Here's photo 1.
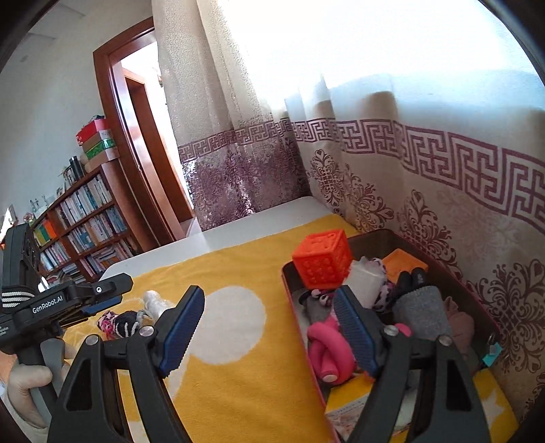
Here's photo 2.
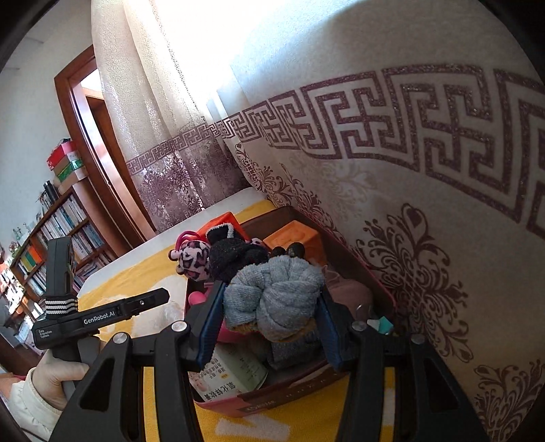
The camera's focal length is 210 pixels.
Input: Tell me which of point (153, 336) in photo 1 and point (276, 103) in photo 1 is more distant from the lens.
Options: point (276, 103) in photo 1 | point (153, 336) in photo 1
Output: point (276, 103) in photo 1
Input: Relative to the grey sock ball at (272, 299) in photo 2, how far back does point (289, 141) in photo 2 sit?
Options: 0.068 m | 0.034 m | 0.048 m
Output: 0.068 m
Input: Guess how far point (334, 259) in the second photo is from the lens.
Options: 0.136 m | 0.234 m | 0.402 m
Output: 0.234 m
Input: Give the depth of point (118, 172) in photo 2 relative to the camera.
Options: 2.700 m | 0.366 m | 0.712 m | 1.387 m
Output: 1.387 m
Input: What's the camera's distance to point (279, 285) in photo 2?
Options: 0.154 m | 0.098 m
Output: 0.098 m
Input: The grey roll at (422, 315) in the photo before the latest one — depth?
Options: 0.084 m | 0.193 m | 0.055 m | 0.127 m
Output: 0.127 m
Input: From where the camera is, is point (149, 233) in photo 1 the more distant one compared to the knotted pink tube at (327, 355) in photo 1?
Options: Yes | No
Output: Yes
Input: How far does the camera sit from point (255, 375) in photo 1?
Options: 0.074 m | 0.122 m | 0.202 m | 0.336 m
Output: 0.202 m
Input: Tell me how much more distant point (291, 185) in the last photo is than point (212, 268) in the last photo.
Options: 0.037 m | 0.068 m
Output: 0.068 m
